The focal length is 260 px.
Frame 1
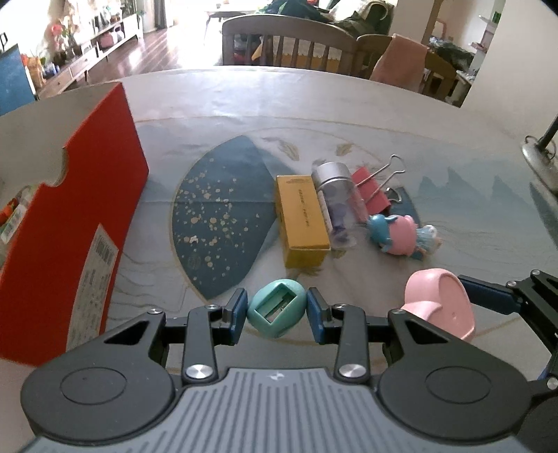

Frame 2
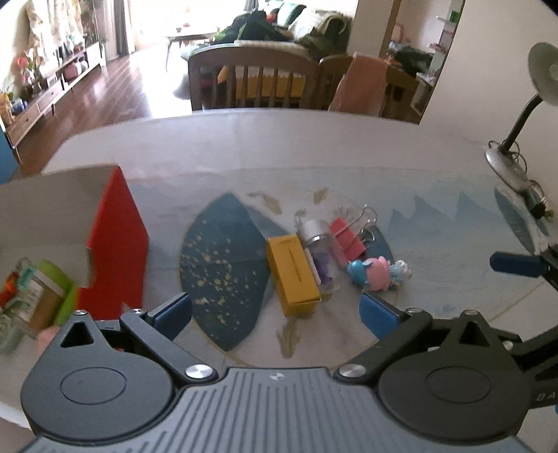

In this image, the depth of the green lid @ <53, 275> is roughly 186 mm.
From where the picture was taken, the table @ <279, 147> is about 399 mm away.
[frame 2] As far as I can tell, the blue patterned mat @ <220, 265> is 267 mm from the camera.
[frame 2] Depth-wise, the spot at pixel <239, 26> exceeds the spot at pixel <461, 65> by 793 mm.
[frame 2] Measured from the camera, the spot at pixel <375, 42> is 1482 mm away.
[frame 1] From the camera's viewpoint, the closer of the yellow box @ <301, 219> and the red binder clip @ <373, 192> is the yellow box.
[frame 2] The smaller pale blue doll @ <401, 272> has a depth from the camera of 256 mm.
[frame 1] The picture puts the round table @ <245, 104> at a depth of 330 mm.
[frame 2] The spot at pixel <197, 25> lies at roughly 2412 mm from the camera.
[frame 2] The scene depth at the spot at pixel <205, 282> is 254 mm.
